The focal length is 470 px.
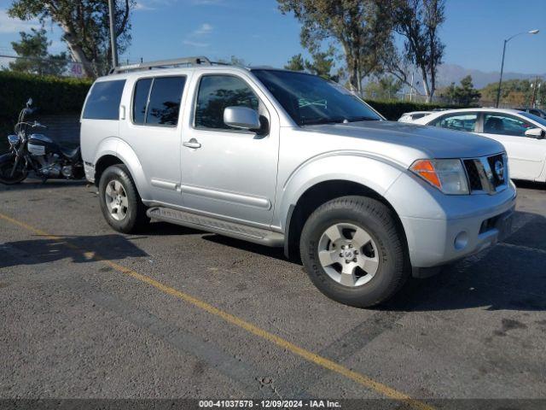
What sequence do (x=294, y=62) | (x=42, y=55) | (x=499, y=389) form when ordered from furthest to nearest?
1. (x=294, y=62)
2. (x=42, y=55)
3. (x=499, y=389)

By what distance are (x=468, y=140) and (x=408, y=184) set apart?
0.94 m

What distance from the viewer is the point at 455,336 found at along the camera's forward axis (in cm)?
326

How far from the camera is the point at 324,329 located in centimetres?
335

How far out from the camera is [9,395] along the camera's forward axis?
2.56m

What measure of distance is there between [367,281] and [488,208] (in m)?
1.03

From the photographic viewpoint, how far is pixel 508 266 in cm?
469

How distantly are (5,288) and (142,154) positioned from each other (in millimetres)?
1918

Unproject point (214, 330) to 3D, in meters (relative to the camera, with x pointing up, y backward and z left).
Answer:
(-0.89, -3.30, 0.41)

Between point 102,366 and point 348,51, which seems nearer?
point 102,366

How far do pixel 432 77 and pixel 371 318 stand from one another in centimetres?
3790

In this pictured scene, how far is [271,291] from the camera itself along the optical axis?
403cm

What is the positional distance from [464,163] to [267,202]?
1615mm

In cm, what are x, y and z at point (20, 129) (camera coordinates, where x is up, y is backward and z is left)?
(146, -908, 487)

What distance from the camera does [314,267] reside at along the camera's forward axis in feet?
12.5

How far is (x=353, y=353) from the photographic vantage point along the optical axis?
3029mm

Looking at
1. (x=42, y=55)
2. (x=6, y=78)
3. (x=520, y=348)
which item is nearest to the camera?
(x=520, y=348)

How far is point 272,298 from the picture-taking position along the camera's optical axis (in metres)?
3.88

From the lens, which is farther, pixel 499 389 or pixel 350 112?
pixel 350 112

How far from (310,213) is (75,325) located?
6.66ft

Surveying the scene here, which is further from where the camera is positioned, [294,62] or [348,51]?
[294,62]

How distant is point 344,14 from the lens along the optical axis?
98.8 ft

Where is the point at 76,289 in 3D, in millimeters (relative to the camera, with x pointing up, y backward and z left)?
(-721, -4027, 1687)
